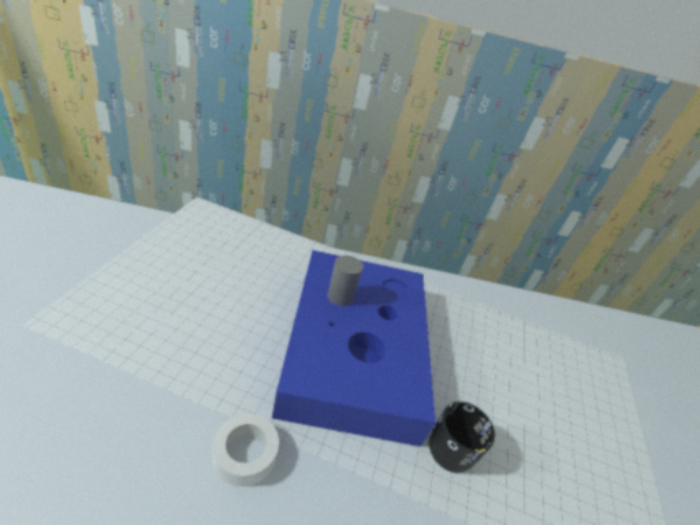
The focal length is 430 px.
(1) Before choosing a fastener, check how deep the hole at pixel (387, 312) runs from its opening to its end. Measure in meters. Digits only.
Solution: 0.016
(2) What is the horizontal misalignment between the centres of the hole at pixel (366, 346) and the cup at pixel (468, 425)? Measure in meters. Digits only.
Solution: 0.111
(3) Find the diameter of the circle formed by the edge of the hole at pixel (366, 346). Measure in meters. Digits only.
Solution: 0.037
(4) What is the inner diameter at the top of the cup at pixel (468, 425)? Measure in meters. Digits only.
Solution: 0.042
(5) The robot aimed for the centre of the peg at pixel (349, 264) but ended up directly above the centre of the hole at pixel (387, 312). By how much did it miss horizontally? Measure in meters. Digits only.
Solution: 0.052
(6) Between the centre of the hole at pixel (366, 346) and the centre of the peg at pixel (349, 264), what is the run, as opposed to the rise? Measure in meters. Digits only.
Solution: 0.068
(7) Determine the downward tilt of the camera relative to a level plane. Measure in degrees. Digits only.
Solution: 38
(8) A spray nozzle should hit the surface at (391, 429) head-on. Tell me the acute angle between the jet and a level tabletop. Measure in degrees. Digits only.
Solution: 0
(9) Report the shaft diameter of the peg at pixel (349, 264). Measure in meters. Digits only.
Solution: 0.028
